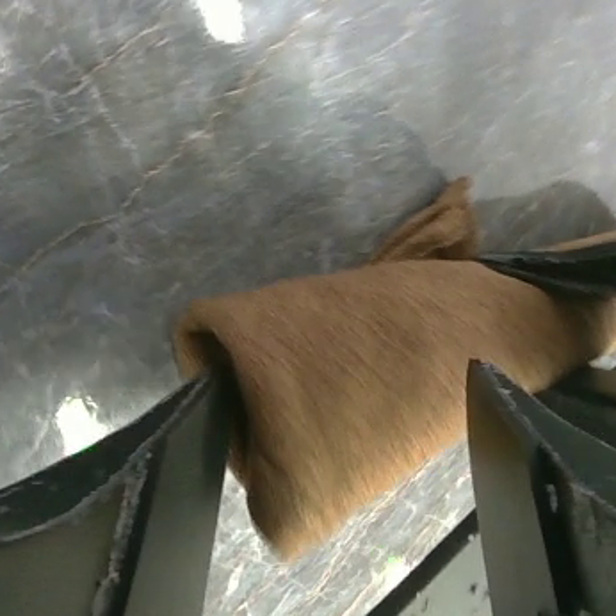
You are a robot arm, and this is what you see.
Prompt: whats the distance gripper tips -> the brown cloth near (348, 362)
No need to be exact.
Response: 5 millimeters

